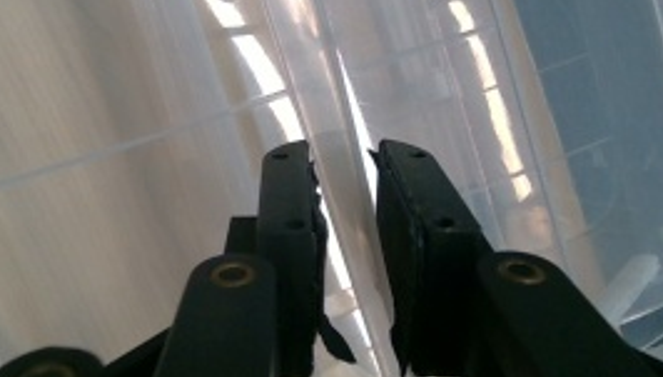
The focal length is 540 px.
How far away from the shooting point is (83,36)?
0.793ft

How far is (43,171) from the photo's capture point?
0.238 meters

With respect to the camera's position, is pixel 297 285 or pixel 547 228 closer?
pixel 297 285

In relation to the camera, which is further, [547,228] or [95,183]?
[547,228]

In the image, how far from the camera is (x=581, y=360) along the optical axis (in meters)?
0.060

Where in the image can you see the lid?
(337, 116)

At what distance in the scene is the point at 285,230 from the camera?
0.081 metres

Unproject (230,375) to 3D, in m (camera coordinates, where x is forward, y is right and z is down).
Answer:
(0.056, -0.010, 0.019)

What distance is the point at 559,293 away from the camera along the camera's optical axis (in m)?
0.071

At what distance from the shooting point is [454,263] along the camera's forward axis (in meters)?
0.080

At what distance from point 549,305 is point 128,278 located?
222mm

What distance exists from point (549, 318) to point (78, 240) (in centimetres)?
22.8

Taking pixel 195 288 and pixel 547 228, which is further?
pixel 547 228

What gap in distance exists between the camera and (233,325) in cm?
6.3

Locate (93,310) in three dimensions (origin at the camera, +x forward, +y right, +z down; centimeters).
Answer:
(24.6, -10.9, 5.6)

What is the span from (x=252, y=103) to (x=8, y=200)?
0.392ft

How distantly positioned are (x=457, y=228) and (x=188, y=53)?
209 millimetres

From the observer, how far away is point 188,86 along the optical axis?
257 millimetres
